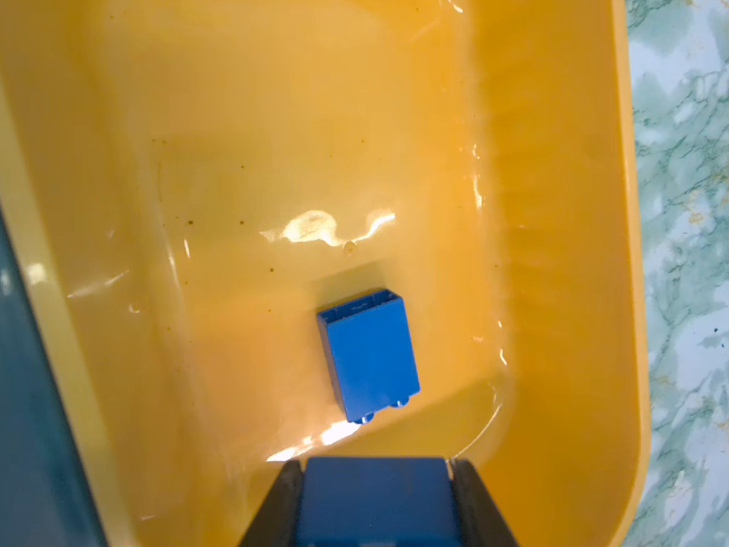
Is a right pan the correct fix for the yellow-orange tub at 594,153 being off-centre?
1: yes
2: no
1: yes
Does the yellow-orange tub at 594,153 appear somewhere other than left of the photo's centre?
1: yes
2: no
1: yes
